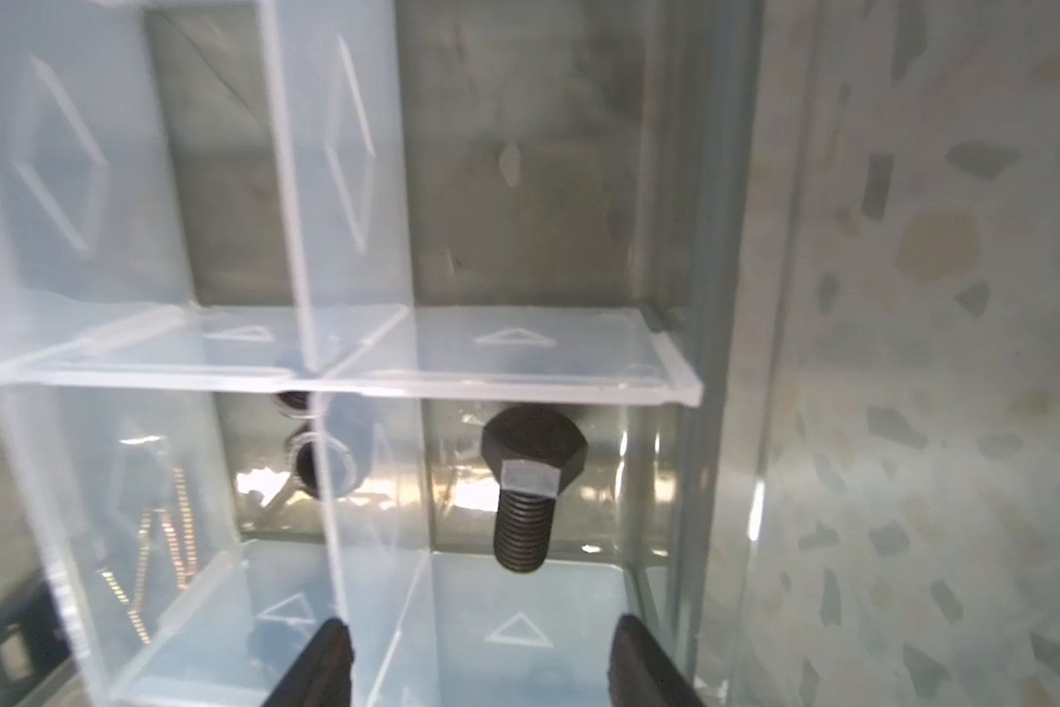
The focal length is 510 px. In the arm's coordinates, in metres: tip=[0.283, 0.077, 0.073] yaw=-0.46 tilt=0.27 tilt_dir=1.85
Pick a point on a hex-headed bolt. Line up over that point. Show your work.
Hex-headed bolt: pixel (535, 447)
Going straight down, the gripper lands at: (508, 513)
Offset right in the picture ≈ 0.006 m
Offset up in the picture ≈ 0.017 m
Picture right, in the arm's axes = (cos(yaw), sin(yaw)) = (cos(-0.46), sin(-0.46)) = (0.896, -0.444)
Picture up, in the arm's axes = (-sin(yaw), cos(yaw)) = (0.444, 0.896)
Move = offset right × picture right + offset up × picture up = 0.006 × (0.896, -0.444) + 0.017 × (0.444, 0.896) = (0.013, 0.013) m
Target = tip + move = (0.283, 0.077) + (0.013, 0.013) = (0.296, 0.090) m
Distance to move = √(0.013² + 0.013²) = 0.018 m
Already lined up (within 0.02 m)? 0.018 < 0.02, so yes
